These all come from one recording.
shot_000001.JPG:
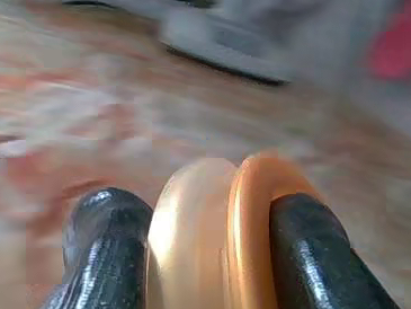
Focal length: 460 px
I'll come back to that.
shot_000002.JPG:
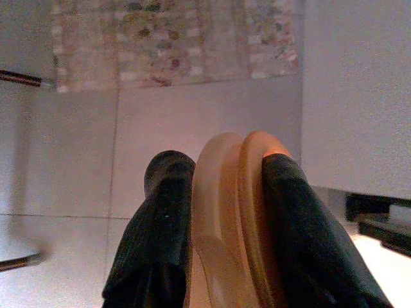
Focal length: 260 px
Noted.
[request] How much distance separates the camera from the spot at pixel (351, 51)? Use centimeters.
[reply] About 50.2 centimetres.
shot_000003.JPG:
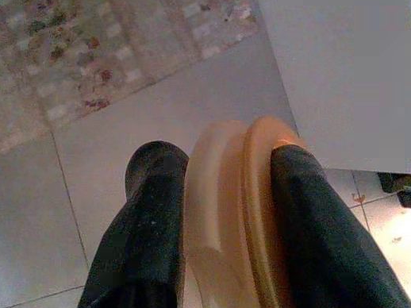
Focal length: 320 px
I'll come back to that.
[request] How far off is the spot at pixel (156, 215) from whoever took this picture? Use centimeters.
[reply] About 6.1 centimetres.
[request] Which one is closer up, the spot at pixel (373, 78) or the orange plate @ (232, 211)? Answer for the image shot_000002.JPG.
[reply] The orange plate @ (232, 211).
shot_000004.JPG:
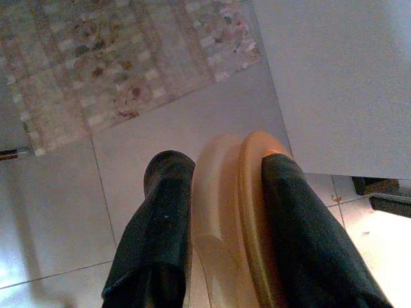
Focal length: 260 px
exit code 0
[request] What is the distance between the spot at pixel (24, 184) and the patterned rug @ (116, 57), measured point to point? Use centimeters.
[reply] About 38.1 centimetres.
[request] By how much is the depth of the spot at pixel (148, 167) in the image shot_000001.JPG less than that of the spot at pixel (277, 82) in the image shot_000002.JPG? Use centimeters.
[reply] 31.2 centimetres.
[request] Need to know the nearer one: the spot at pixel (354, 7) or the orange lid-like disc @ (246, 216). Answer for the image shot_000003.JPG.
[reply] The orange lid-like disc @ (246, 216).
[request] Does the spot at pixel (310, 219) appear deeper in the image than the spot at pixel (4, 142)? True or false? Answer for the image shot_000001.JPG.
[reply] False.
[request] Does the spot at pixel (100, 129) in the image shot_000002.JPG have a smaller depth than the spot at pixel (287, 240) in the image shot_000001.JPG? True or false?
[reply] False.
